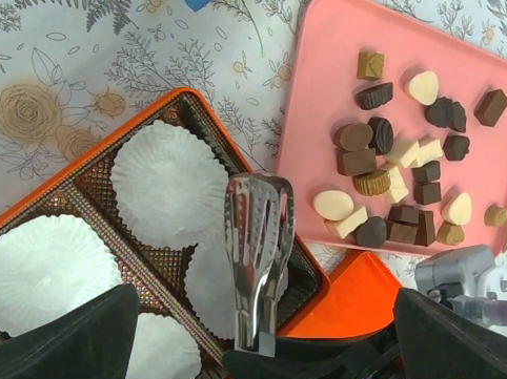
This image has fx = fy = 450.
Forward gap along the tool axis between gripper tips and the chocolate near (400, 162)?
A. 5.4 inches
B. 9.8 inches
B
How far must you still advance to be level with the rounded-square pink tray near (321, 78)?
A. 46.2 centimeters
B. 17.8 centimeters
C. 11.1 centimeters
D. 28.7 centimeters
D
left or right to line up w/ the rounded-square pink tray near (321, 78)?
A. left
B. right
B
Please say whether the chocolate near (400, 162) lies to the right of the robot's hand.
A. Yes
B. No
A
